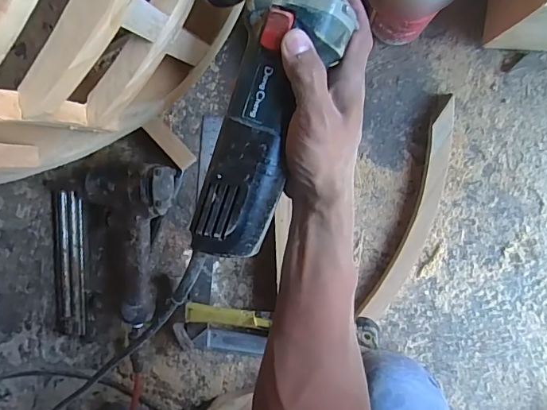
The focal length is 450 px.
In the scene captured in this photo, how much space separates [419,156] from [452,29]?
14.6 centimetres

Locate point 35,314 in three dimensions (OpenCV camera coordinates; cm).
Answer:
(-32.1, 14.7, 59.4)

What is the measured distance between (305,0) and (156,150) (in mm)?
322

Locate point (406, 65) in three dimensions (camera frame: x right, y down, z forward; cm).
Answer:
(15.4, -16.2, 52.4)

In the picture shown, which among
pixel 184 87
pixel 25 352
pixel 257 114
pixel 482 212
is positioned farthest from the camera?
pixel 25 352

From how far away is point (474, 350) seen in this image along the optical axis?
0.547 m

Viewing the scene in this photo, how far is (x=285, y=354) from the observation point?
337 millimetres

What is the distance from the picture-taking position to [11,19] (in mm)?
202

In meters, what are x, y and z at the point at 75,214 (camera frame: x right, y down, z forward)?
(-0.249, 0.012, 0.557)

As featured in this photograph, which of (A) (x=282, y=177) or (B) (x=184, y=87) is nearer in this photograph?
(A) (x=282, y=177)

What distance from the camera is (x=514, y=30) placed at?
0.436 metres

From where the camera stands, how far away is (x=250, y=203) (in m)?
0.332

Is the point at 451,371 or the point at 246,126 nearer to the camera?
the point at 246,126

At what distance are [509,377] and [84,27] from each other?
0.576 metres

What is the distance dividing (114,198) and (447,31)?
42.7 cm

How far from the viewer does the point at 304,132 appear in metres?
0.302

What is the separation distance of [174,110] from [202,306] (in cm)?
24.6

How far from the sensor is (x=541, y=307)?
53.4cm

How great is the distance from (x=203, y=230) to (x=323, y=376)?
0.459 ft

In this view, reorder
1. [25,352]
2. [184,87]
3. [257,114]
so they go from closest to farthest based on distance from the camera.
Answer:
[257,114] < [184,87] < [25,352]

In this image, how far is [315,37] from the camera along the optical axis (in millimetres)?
299

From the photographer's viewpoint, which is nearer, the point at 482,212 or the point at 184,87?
the point at 184,87

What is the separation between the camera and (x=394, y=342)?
55.5cm
